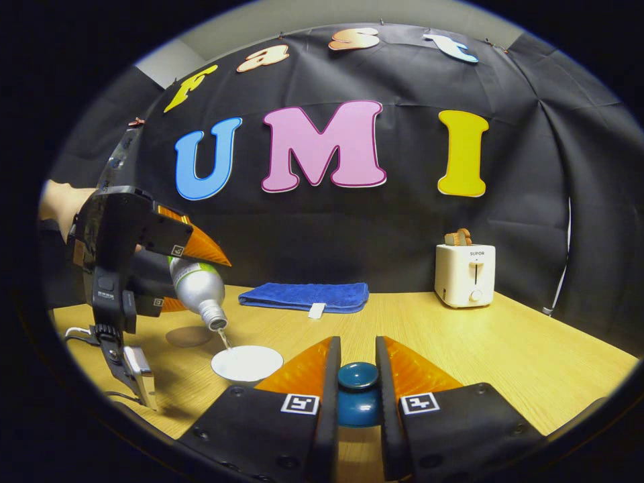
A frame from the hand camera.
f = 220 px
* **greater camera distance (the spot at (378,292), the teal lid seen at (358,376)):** The spot at (378,292)
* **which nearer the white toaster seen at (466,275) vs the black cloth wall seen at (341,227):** The white toaster
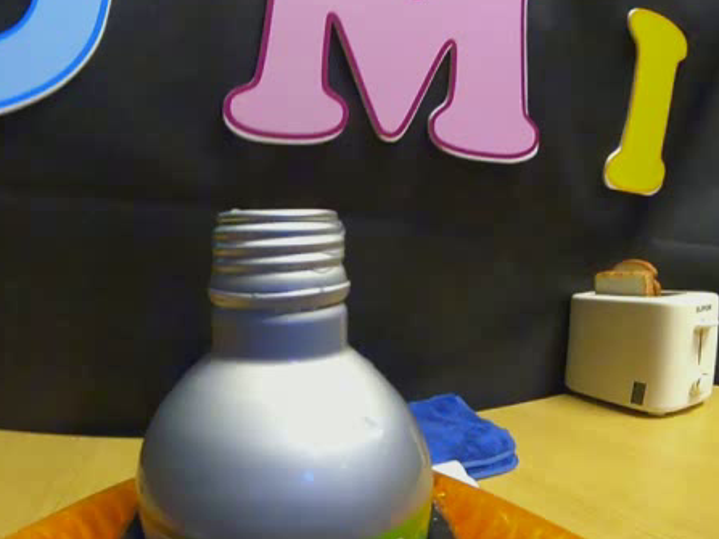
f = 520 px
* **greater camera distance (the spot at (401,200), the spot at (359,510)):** The spot at (401,200)
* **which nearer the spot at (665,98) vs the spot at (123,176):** The spot at (123,176)
